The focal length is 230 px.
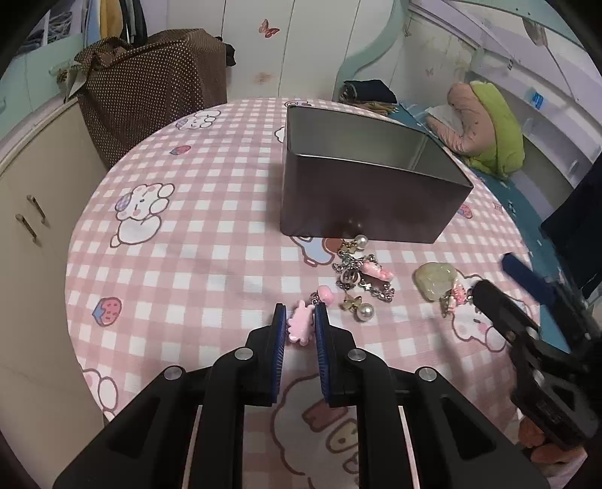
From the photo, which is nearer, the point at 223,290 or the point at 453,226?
the point at 223,290

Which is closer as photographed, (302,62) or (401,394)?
(401,394)

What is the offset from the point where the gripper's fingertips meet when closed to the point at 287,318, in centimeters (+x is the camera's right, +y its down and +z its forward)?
(-0.9, 0.5, 0.5)

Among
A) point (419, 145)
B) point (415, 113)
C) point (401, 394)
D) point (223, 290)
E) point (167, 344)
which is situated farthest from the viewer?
point (415, 113)

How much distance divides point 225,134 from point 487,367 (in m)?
0.376

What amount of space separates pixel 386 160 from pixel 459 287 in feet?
0.488

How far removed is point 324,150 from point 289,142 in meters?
0.098

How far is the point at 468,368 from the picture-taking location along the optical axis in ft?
0.401

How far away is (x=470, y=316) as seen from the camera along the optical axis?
0.150 m

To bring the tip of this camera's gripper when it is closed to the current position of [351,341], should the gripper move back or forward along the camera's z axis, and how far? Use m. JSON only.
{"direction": "back", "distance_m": 0.042}

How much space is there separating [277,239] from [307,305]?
0.183ft

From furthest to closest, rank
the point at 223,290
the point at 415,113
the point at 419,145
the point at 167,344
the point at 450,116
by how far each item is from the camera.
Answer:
1. the point at 415,113
2. the point at 450,116
3. the point at 419,145
4. the point at 223,290
5. the point at 167,344

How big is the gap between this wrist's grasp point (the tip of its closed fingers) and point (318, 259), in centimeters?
4.8

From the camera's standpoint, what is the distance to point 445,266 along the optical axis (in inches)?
6.50

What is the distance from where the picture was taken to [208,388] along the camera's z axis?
0.061 m

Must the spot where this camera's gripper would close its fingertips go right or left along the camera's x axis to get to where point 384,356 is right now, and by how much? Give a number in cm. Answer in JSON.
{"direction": "right", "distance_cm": 5.1}

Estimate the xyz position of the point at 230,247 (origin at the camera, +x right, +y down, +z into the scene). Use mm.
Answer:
(-52, -3, 162)

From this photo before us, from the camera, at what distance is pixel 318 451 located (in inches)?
3.51

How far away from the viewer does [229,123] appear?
29.0cm

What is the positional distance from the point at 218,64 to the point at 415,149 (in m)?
0.986

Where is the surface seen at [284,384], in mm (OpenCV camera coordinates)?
(-10, 72, 112)

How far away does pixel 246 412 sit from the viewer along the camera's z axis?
99 millimetres

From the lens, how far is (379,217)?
16.3cm

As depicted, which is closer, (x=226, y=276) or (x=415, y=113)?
(x=226, y=276)

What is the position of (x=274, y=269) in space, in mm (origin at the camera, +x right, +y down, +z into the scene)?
(-19, 12, 156)

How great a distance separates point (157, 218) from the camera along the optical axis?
0.169 m
